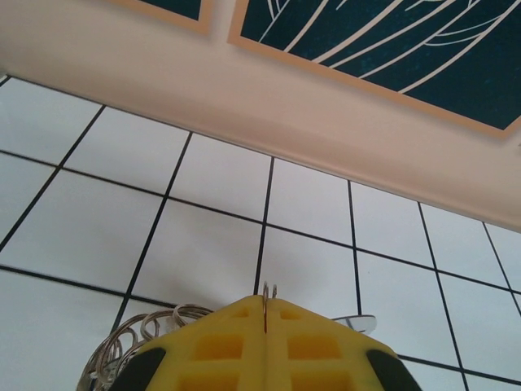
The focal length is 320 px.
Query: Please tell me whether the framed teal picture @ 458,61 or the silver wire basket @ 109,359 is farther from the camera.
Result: the framed teal picture
